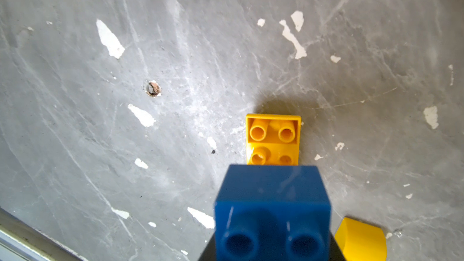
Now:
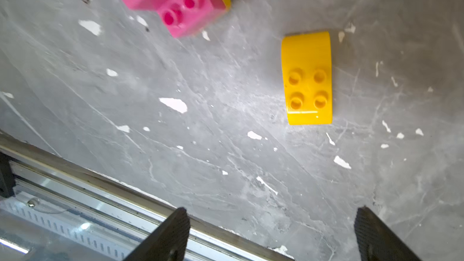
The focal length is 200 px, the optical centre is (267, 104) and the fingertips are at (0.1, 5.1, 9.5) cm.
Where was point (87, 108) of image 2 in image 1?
[80, 178]
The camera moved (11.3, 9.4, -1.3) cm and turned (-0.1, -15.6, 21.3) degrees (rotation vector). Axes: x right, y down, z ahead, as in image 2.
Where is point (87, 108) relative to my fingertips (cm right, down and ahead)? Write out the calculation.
Match in image 1: (80, 178)
Lens distortion: small
Corrected for the turn = (80, 178) rotated by (0.1, 15.6, -21.3) degrees = (193, 210)
Disparity in x = 193 - 87 = 106 px
Pixels from centre = 193 - 267 = -74 px
Depth = (focal length * move right - pixels from centre * move ahead) / disparity = (200 * 11.3 - (-74) * (-1.3)) / 106 = (2260 - 96.2) / 106 = 2163.8 / 106 = 20.4 cm
Right of the camera = (x - centre x) * depth / focal length = (87 - 267) * 20.4 / 200 = -18.4 cm
Down from the camera = (y - centre y) * depth / focal length = (108 - 104) * 20.4 / 200 = 0.4 cm
From the fingertips = (right, down, depth) - fingertips = (-18.4, 0.4, 20.4) - (0.1, 5.1, 9.5) = (-18.5, -4.7, 10.9) cm
Between the fingers? no
